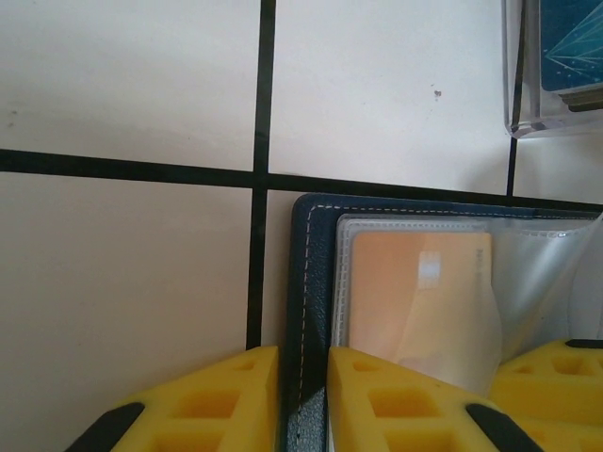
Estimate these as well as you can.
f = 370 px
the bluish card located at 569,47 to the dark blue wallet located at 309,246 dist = 112 mm.
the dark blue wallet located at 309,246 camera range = 92 mm.
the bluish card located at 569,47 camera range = 122 mm.
